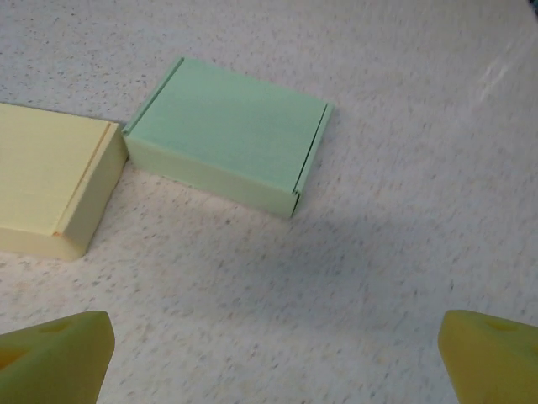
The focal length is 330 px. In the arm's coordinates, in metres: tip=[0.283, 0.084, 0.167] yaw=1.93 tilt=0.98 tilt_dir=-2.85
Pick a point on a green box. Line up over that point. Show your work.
Green box: at (227, 135)
Spot straight below the gripper: (252, 366)
Offset right in the image ~ -0.026 m
Offset up in the image ~ 0.167 m
Image right, in the arm's axes = (cos(yaw), sin(yaw)) = (cos(1.93), sin(1.93)) = (-0.352, 0.936)
Image up, in the arm's axes = (-sin(yaw), cos(yaw)) = (-0.936, -0.352)
Move = offset right * image right + offset up * image up = -0.026 * (-0.352, 0.936) + 0.167 * (-0.936, -0.352) = (-0.147, -0.083) m
Target = tip + move = (0.283, 0.084) + (-0.147, -0.083) = (0.136, 0.001) m
Length of the move = sqrt((-0.147)**2 + (-0.083)**2) = 0.169 m
Lined up to begin with (within 0.02 m)? 0.169 >= 0.02, so no
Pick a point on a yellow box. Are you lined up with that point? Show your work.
Yellow box: at (49, 178)
Spot straight below the gripper: (252, 366)
Offset right in the image ~ -0.153 m
Offset up in the image ~ 0.121 m
Image right, in the arm's axes = (cos(yaw), sin(yaw)) = (cos(1.93), sin(1.93)) = (-0.352, 0.936)
Image up, in the arm's axes = (-sin(yaw), cos(yaw)) = (-0.936, -0.352)
Move = offset right * image right + offset up * image up = -0.153 * (-0.352, 0.936) + 0.121 * (-0.936, -0.352) = (-0.059, -0.186) m
Target = tip + move = (0.283, 0.084) + (-0.059, -0.186) = (0.224, -0.102) m
Length of the move = sqrt((-0.059)**2 + (-0.186)**2) = 0.195 m
Lined up (within 0.02 m)? 0.195 >= 0.02, so no
